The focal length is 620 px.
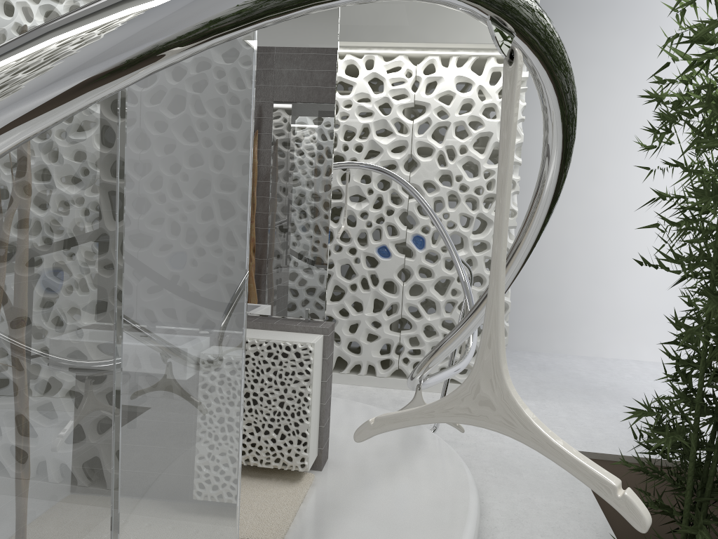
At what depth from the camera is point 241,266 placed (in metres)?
1.95

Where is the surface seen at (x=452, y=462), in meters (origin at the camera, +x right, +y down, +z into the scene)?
(0.58, 1.20, 3.87)

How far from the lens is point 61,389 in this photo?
1.27 meters

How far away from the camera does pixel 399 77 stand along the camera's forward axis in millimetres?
5693

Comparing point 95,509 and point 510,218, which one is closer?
point 95,509

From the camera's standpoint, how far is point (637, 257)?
769 cm

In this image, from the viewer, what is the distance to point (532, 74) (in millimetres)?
926

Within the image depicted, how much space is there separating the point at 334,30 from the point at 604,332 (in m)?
5.78

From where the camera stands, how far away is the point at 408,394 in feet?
19.0

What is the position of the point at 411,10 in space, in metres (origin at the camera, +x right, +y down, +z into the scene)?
(0.45, -2.18, 5.24)

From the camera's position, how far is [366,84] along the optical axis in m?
5.76

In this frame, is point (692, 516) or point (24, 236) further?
point (692, 516)

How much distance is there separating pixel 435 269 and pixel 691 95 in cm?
269

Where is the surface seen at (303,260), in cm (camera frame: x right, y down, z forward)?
(-32, -6, 366)

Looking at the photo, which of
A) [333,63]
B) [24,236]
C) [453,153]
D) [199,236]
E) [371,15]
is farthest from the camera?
[453,153]

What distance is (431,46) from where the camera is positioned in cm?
555

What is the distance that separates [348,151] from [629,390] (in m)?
3.73

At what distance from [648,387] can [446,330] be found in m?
2.41

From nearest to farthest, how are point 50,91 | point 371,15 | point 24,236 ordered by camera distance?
point 50,91, point 24,236, point 371,15

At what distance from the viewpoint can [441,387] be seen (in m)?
5.88

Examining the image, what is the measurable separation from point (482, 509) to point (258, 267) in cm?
192

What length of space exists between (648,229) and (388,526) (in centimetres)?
599

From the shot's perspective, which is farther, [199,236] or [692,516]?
[692,516]
